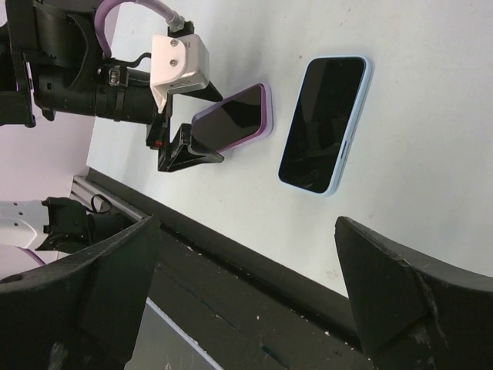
the phone at (334, 86) measured length (mm) = 146
the phone at (334, 86) → the lilac case at (266, 127) length (mm) = 96
camera depth of the phone at (334, 86) (mm) = 316
